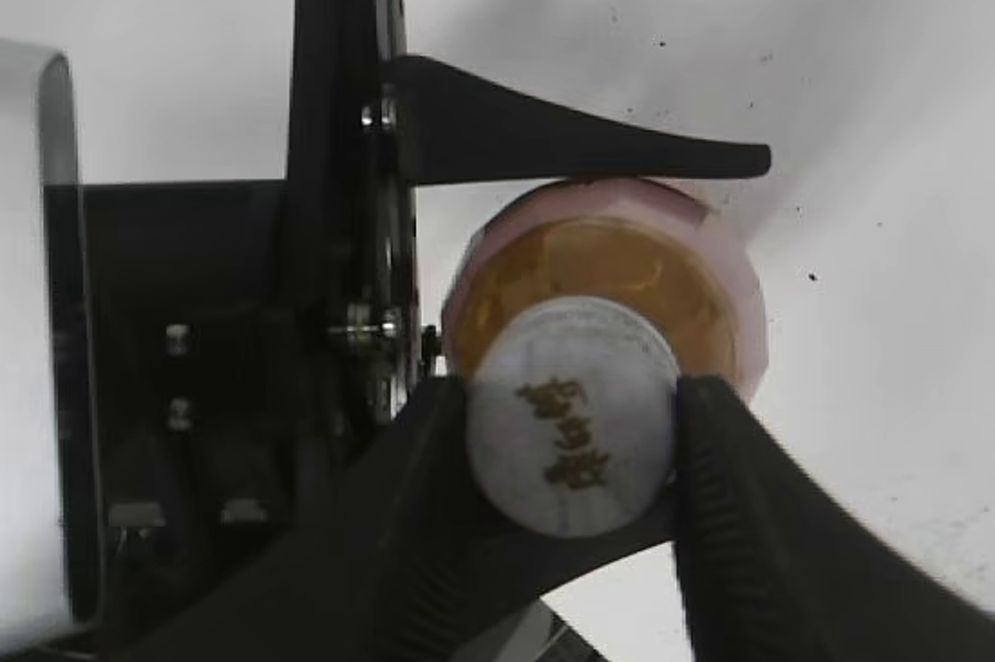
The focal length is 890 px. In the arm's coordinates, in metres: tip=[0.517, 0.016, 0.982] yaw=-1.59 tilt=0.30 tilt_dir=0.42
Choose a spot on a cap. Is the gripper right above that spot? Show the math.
Cap: pixel (576, 440)
Where the gripper would land: (574, 448)
Offset right in the image ≈ 0.002 m
Offset up in the image ≈ 0.008 m
Image right, in the arm's axes = (cos(yaw), sin(yaw)) = (cos(-1.59), sin(-1.59)) = (-0.019, -1.000)
Image up, in the arm's axes = (-sin(yaw), cos(yaw)) = (1.000, -0.019)
Move = offset right × image right + offset up × image up = 0.002 × (-0.019, -1.000) + 0.008 × (1.000, -0.019) = (0.008, -0.002) m
Goal = tip + move = (0.517, 0.016) + (0.008, -0.002) = (0.525, 0.014) m
Distance to move = √(0.008² + (-0.002)²) = 0.008 m
Lined up (within 0.02 m)? 0.008 < 0.02, so yes
